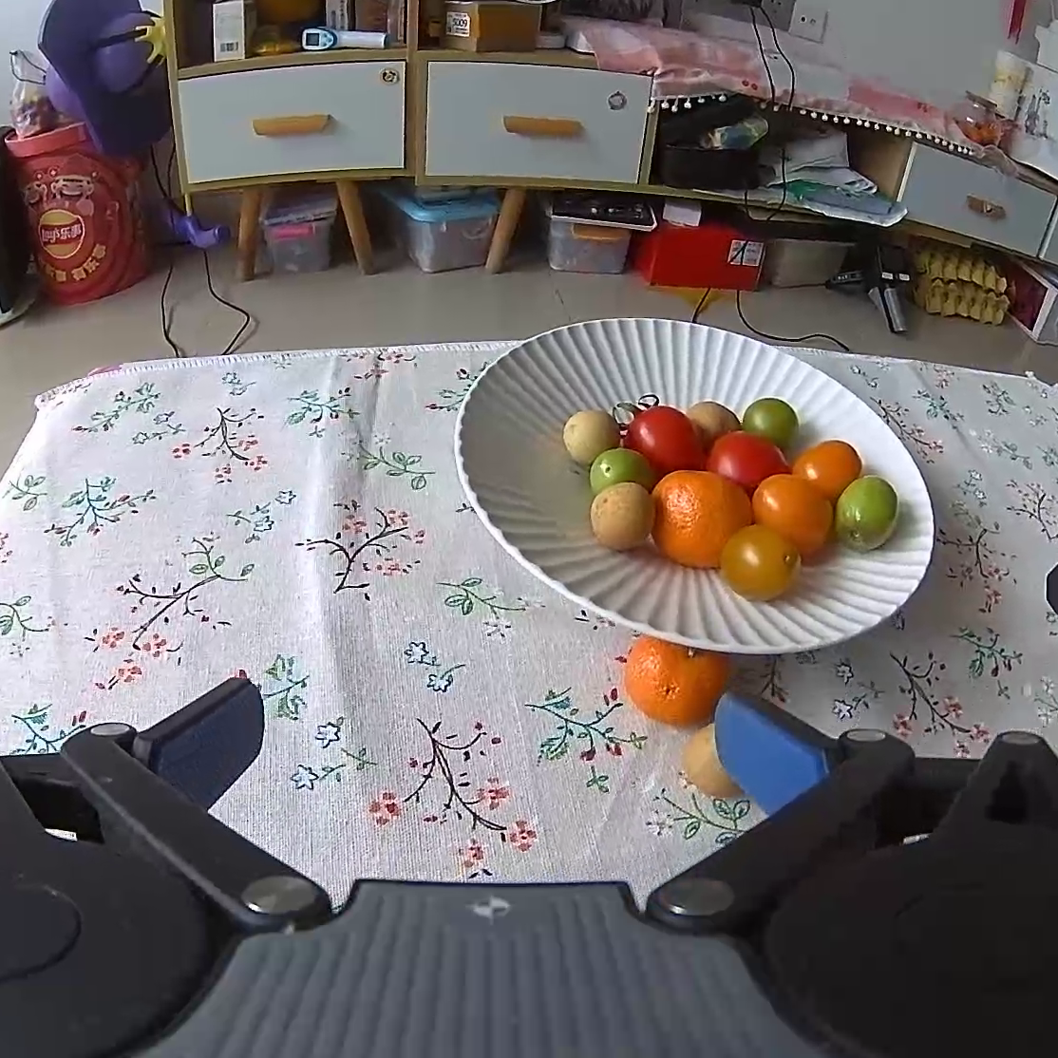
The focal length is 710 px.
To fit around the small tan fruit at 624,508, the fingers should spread 0.024 m.
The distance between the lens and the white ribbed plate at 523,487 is 0.283 m.
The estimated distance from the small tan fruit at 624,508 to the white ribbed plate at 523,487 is 0.043 m.
